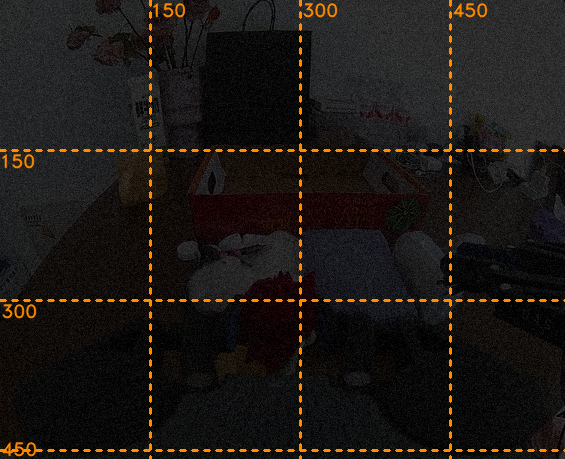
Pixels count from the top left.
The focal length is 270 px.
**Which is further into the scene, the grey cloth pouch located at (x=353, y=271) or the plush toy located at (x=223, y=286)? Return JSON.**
{"estimate": "grey cloth pouch"}

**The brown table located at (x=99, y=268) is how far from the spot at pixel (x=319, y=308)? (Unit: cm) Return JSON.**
{"estimate_cm": 31.1}

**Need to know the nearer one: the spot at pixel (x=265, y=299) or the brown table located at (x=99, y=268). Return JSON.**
{"estimate": "spot at pixel (x=265, y=299)"}

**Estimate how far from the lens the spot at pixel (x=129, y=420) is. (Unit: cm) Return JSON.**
{"estimate_cm": 3.9}

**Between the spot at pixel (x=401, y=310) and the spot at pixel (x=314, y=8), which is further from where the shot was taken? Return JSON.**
{"estimate": "spot at pixel (x=314, y=8)"}

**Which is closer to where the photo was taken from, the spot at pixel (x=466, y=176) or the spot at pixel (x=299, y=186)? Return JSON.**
{"estimate": "spot at pixel (x=299, y=186)"}

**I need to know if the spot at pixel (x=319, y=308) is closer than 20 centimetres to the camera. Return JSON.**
{"estimate": true}

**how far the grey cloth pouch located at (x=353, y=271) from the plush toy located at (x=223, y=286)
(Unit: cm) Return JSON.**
{"estimate_cm": 12.1}

